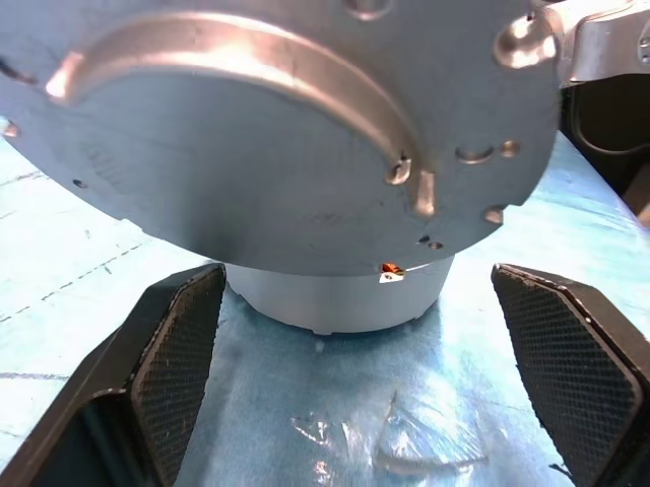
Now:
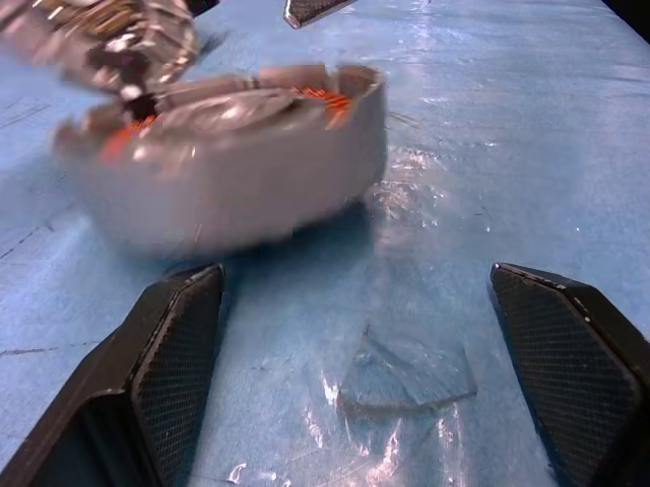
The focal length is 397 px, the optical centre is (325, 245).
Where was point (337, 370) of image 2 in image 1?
[371, 428]
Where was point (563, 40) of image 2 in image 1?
hidden
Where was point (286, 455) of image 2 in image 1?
out of view
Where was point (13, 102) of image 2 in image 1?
hidden
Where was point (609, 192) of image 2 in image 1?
hidden
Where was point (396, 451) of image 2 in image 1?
out of view
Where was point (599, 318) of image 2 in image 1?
on the gripper
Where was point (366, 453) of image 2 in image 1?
out of view
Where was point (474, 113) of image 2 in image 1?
hidden
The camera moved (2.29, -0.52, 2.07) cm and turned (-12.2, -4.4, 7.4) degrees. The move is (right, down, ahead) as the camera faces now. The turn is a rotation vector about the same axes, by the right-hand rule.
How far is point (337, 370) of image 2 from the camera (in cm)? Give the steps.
Same point in image 1: (371, 428)
Lens distortion: small
With the camera's turn undone = (371, 428) rotated by (12.2, 4.4, -7.4) degrees = (415, 327)
Shift in x = 415 − 337 = 78 px
Pixels from centre = 415 − 325 = 90 px
Depth = (focal length × move right − pixels from centre × move ahead) / shift = (397 × 2.29 − 90 × 2.07) / 78 = (909.13 − 186.3) / 78 = 722.83 / 78 = 9.3 cm
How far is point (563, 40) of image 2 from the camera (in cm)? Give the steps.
Same point in image 1: hidden, so can't triangulate
Estimated depth ≈ 25.4 cm
